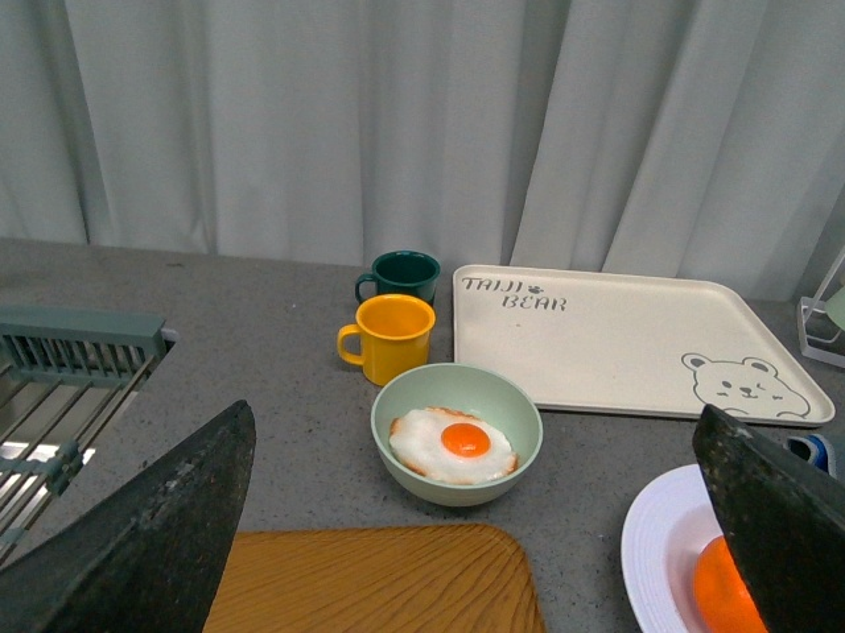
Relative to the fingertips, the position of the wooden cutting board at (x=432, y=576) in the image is lower.
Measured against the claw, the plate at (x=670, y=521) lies right.
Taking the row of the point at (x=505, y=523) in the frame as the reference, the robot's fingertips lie above it.
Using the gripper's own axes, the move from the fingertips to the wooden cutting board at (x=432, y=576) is 0.3 cm left, 25.8 cm down and 14.2 cm forward.
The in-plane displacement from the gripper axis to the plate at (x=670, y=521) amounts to 17.3 cm right and 25.1 cm down.
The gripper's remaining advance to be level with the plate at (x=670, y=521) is 18.1 cm.
